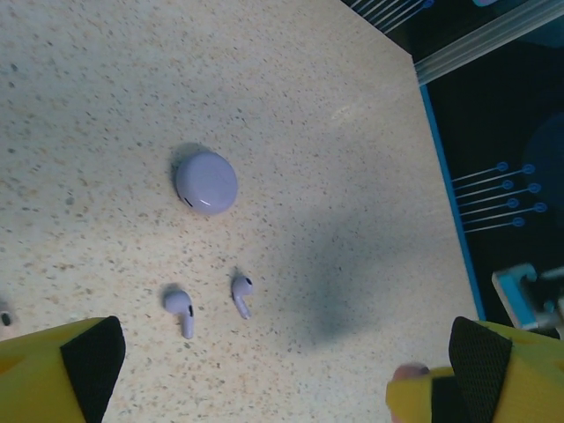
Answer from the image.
Find the depth of the spot at pixel (107,287).
A. 0.288m
B. 0.205m
-> B.
If you measured from the camera, would the spot at pixel (409,43) or the spot at pixel (391,409) be closer?
A. the spot at pixel (391,409)
B. the spot at pixel (409,43)
-> A.
Taking depth into account, what's the distance between the spot at pixel (107,287) and the spot at pixel (409,43)?
A. 1.488m
B. 0.339m
C. 0.710m
-> C.
Find the distance between the spot at pixel (70,363) and the camera.
A. 0.021m
B. 0.039m
C. 0.011m
D. 0.073m
-> D.
distance from camera to the spot at pixel (113,259)?
A. 0.025m
B. 0.050m
C. 0.212m
D. 0.103m
-> C.
How far back from the lens is the spot at pixel (151,143)?
A. 0.250m
B. 0.089m
C. 0.149m
D. 0.053m
-> A.
Can you measure the spot at pixel (113,259) to the spot at pixel (391,409)?
A. 0.055m
B. 0.105m
C. 0.029m
D. 0.199m
-> D.
